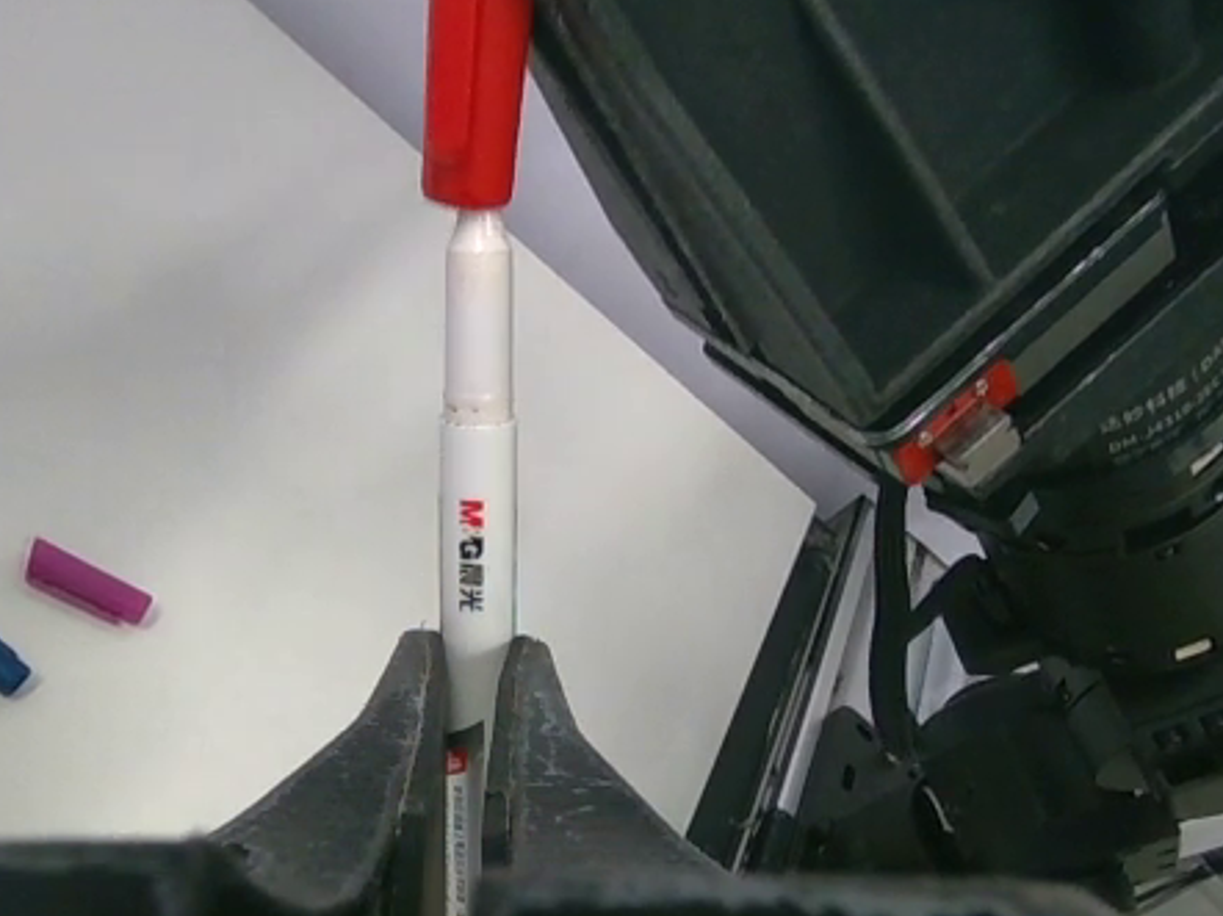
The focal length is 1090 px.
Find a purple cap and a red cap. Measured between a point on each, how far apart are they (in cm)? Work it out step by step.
Purple cap: at (65, 574), depth ≈ 34.6 cm
Red cap: at (482, 6), depth ≈ 11.3 cm
Offset in the image plane ≈ 15.9 cm
Depth offset = 34.6 − 11.3 = 23.3 cm
Distance = √(offset in the image plane² + depth offset²) = √(15.9² + 23.3²) = 28.2 cm
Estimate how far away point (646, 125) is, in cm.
11.9
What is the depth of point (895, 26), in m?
0.124
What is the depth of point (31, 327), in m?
0.407
